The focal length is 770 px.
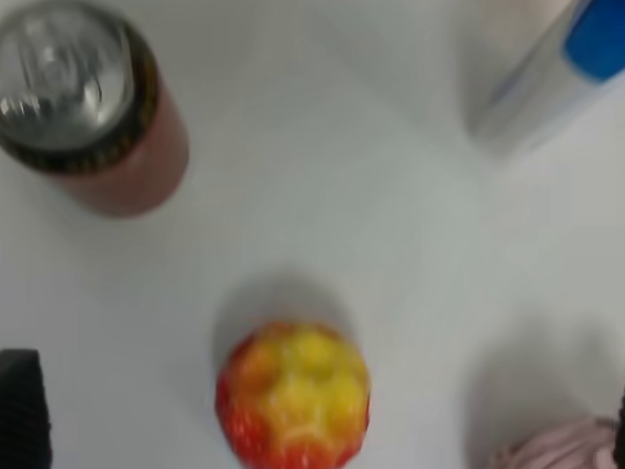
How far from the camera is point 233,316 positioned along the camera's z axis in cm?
35.2

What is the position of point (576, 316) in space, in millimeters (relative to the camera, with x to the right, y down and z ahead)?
(120, 37, 354)

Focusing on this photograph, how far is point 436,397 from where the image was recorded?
348mm

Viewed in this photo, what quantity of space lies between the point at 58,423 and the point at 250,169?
13.8cm

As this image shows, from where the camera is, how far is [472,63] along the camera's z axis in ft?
1.212

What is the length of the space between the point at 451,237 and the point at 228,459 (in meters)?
0.140

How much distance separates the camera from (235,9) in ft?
1.215

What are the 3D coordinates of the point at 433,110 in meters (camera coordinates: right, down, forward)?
(0.057, -0.059, 0.366)

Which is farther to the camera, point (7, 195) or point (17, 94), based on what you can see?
point (7, 195)

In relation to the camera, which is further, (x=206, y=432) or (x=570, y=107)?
(x=206, y=432)

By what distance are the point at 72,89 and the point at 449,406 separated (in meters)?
0.208

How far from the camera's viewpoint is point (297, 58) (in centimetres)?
36.8

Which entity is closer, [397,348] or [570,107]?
[570,107]

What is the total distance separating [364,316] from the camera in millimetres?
352

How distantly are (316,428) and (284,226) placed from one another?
0.345 feet

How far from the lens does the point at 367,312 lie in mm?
352

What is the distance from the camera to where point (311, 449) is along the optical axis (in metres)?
0.283

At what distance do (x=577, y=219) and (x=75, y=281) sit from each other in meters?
0.231

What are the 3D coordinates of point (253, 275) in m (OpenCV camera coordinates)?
(-0.027, 0.018, 0.354)

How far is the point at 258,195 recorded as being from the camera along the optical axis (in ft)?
1.175

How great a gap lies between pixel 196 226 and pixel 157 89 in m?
0.094
